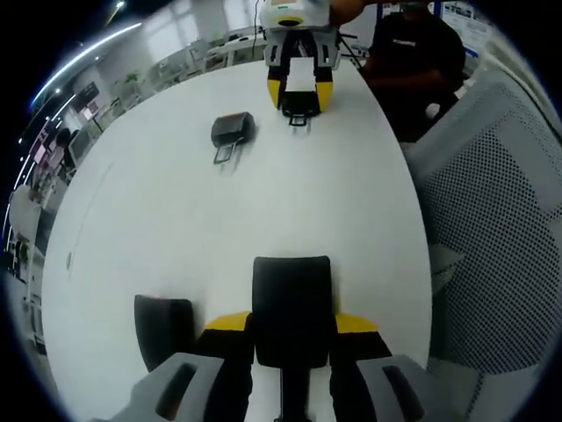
(1) How much distance separates the camera from the spot at pixel (215, 283), in cm? Roughly is fine. Don't use digits.
Solution: fourteen centimetres
(2) Is it the spot at pixel (211, 187) or the spot at pixel (367, 288) that's farther from the camera?
Solution: the spot at pixel (211, 187)
(3) is the spot at pixel (236, 275) closer than 6 centimetres to the camera
Solution: no
